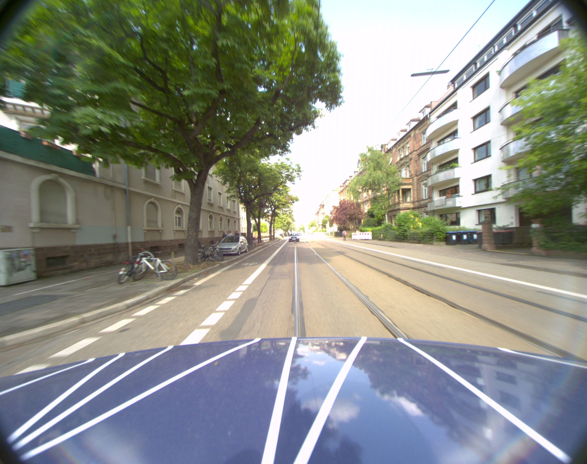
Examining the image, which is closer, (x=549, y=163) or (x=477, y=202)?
(x=549, y=163)

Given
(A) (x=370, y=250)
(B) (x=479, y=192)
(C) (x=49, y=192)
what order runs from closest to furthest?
(C) (x=49, y=192), (A) (x=370, y=250), (B) (x=479, y=192)

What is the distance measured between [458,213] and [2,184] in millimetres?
30435

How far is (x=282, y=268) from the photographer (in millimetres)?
9613

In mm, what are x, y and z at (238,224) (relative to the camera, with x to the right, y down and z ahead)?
(-8868, -1566, 32346)

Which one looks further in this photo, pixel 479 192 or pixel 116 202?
pixel 479 192

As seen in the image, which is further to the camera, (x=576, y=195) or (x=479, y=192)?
(x=479, y=192)

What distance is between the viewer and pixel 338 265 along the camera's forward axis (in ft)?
30.7

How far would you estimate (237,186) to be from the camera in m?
20.7

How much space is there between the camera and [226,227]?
26.9 m

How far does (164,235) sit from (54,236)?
21.3 feet

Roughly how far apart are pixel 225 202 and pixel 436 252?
23321 mm

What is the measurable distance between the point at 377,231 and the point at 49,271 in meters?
29.0

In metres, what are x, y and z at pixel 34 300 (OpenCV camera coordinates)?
(-6.79, 1.74, 5.39)

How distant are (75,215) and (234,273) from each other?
6.93 m

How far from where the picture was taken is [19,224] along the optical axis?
6.78 metres

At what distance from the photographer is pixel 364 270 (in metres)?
8.13

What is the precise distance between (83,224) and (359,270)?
464 inches

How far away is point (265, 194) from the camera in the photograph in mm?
22395

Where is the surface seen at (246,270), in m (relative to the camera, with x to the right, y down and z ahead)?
(-2.28, 1.70, 9.68)

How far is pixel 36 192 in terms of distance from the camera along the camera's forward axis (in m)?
7.26

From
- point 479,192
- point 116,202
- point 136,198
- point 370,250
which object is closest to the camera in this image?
point 116,202

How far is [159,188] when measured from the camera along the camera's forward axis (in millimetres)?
13811
